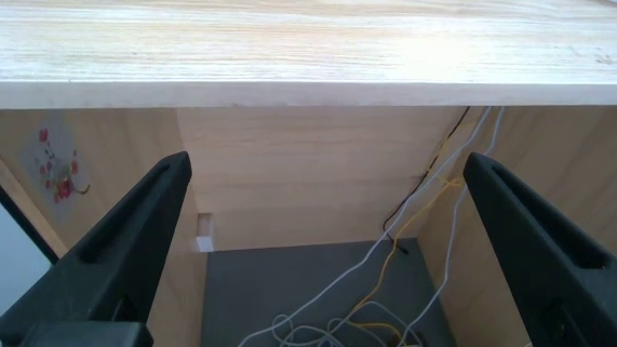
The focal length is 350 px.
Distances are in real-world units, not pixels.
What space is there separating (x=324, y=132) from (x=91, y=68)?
0.66m

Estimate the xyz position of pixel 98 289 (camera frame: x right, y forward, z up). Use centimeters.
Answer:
(-4.4, 7.3, -2.4)

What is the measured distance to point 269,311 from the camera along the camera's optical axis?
3.377 ft

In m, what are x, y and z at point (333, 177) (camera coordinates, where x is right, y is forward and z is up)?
(0.066, 0.966, -0.013)

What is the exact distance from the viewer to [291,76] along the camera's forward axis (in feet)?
0.71

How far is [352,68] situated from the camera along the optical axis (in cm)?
23.0

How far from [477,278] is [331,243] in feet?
1.47

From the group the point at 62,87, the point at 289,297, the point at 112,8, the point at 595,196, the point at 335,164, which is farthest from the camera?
the point at 289,297

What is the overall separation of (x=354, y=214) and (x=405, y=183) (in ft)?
0.61

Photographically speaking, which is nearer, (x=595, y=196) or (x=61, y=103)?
(x=61, y=103)

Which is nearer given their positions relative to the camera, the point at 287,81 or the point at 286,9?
the point at 287,81

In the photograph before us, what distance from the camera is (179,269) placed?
0.75 meters

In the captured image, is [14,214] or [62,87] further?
[14,214]

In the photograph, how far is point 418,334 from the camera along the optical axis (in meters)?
1.04

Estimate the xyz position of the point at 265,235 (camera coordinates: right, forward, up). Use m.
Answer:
(-0.137, 1.111, -0.195)

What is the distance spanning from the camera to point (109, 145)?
41.0 centimetres

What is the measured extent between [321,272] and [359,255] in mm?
141

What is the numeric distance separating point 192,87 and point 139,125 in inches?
14.05

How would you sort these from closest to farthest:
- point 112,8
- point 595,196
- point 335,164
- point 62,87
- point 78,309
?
point 78,309
point 62,87
point 112,8
point 595,196
point 335,164

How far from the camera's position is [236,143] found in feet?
2.71

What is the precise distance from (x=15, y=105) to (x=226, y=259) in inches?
38.27

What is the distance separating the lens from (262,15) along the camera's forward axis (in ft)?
0.90

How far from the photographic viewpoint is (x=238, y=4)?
284mm
